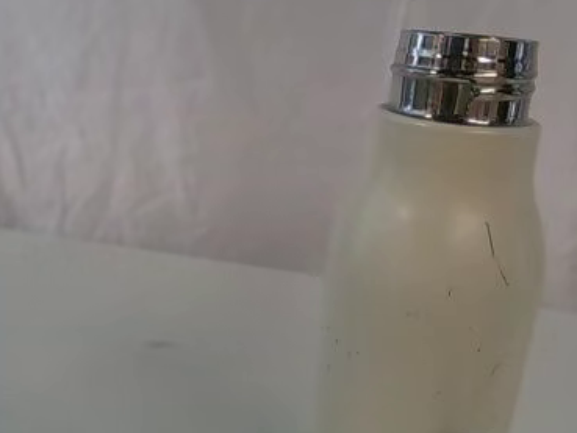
Between the spot at pixel x=372, y=344 and the spot at pixel x=213, y=138, the one that lies farther from the camera is the spot at pixel x=213, y=138.
The spot at pixel x=200, y=302 lies at roughly 20.0 inches from the camera.
The picture puts the spot at pixel x=238, y=241 at a depth of 26.2 inches.
Seen from the camera, of the spot at pixel x=213, y=264 and the spot at pixel x=110, y=168 the further one is the spot at pixel x=110, y=168.
The picture puts the spot at pixel x=560, y=236 at a depth of 23.1 inches.
